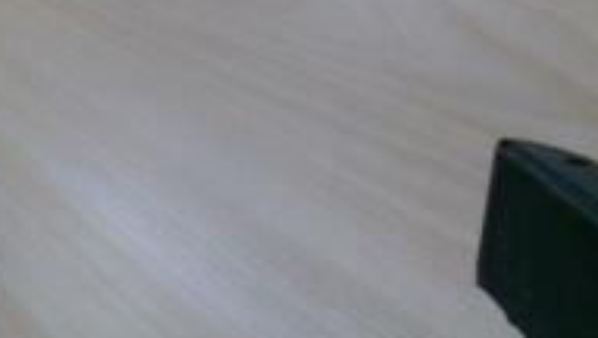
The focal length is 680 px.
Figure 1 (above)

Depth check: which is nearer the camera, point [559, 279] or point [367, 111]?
Point [559, 279]
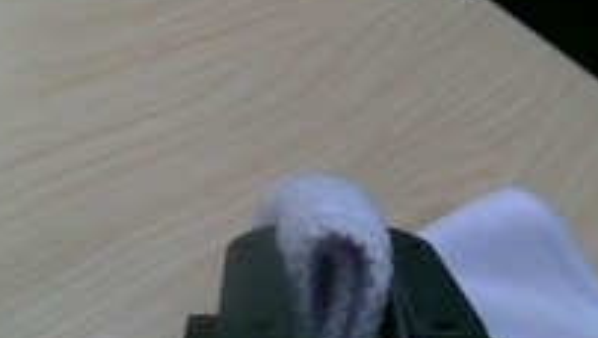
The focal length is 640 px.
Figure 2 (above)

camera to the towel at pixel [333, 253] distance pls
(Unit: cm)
9 centimetres
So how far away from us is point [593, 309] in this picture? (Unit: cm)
30 centimetres
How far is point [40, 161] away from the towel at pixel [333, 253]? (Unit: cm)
21 centimetres
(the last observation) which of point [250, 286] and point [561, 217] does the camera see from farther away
Point [561, 217]
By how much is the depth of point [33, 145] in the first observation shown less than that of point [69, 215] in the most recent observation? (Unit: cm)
5 centimetres
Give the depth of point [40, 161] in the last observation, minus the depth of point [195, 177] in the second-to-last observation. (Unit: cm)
8 centimetres
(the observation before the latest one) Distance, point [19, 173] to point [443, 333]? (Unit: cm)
13 centimetres
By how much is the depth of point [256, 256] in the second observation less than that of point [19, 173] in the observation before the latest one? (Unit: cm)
10 centimetres
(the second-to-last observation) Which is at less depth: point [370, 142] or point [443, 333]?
Point [443, 333]
